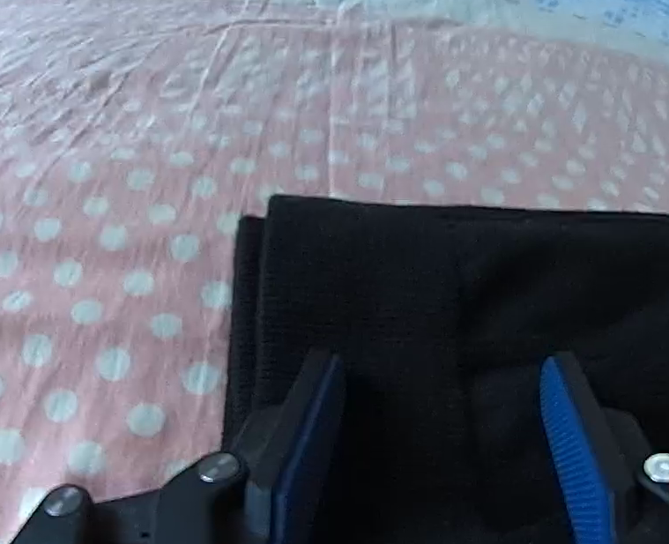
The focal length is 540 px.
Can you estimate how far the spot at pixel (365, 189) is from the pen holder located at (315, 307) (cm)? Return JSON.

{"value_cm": null}

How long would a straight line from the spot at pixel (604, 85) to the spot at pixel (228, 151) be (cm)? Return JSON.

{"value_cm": 24.4}

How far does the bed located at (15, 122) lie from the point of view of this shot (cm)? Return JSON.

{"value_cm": 20.3}

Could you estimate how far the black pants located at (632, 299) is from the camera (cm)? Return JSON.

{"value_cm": 14.3}

